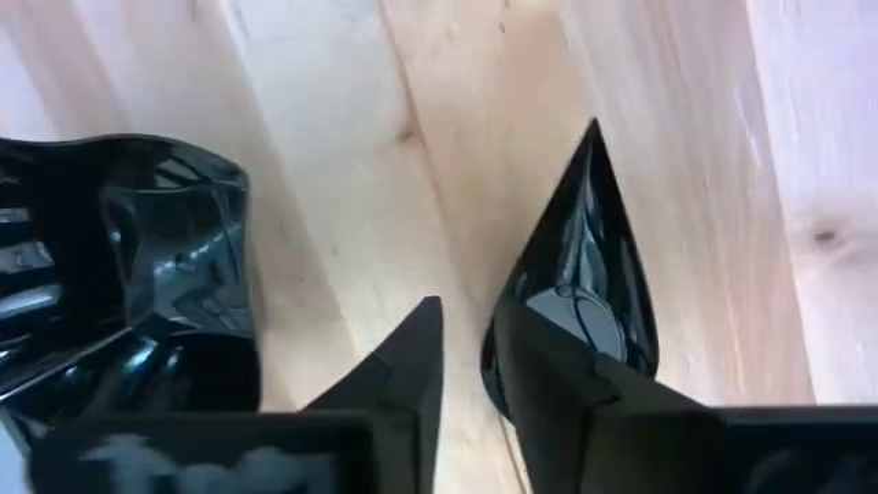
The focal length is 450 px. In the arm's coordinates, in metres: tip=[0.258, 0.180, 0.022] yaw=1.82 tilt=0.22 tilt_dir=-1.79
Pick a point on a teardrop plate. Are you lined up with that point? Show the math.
Teardrop plate: at (583, 275)
Where the gripper would land: (490, 279)
Gap right in the image ~ 0.027 m
Gap up in the image ~ 0.005 m
Image right, in the arm's axes = (cos(yaw), sin(yaw)) = (cos(1.82), sin(1.82)) = (-0.247, 0.969)
Image up, in the arm's axes = (-sin(yaw), cos(yaw)) = (-0.969, -0.247)
Move = gap right * image right + gap up * image up = 0.027 * (-0.247, 0.969) + 0.005 * (-0.969, -0.247) = (-0.012, 0.025) m
Target = tip + move = (0.258, 0.180) + (-0.012, 0.025) = (0.246, 0.205) m
Length of the move = sqrt((-0.012)**2 + 0.025**2) = 0.028 m
Lined up (within 0.02 m)? 0.028 >= 0.02, so no
